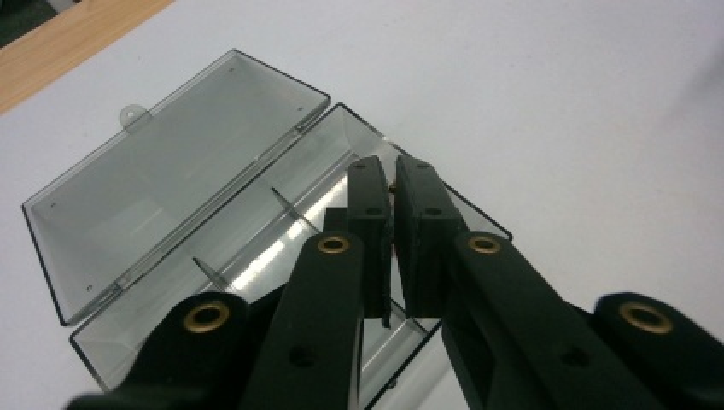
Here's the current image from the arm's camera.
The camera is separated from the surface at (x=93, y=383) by 21 centimetres.
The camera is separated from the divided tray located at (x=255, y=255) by 23 centimetres.
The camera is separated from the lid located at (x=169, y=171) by 26 centimetres.
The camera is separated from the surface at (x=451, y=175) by 25 centimetres.
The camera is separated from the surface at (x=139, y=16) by 32 centimetres.
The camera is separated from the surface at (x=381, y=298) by 9 centimetres.
